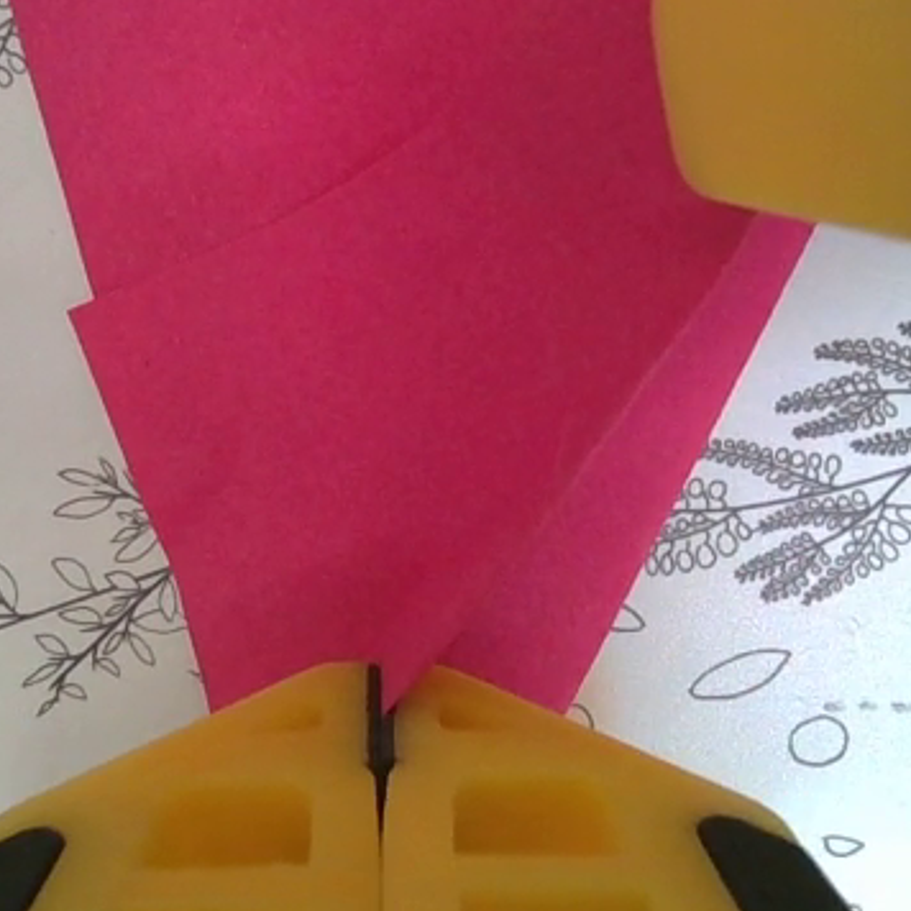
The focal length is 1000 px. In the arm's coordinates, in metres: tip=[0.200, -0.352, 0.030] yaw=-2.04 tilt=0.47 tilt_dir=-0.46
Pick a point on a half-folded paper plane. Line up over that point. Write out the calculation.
Half-folded paper plane: pixel (380, 244)
Where the gripper would land: (381, 667)
Offset right in the picture ~ 0.002 m
Offset up in the picture ~ 0.046 m
Picture right, in the arm's axes = (cos(yaw), sin(yaw)) = (cos(-2.04), sin(-2.04)) = (-0.452, -0.892)
Picture up, in the arm's axes = (-sin(yaw), cos(yaw)) = (0.892, -0.452)
Move = offset right * picture right + offset up * picture up = 0.002 * (-0.452, -0.892) + 0.046 * (0.892, -0.452) = (0.040, -0.023) m
New position = tip + move = (0.200, -0.352) + (0.040, -0.023) = (0.240, -0.375) m
Distance to move = sqrt(0.040**2 + (-0.023)**2) = 0.046 m
Already lined up (within 0.02 m)? 0.046 >= 0.02, so no
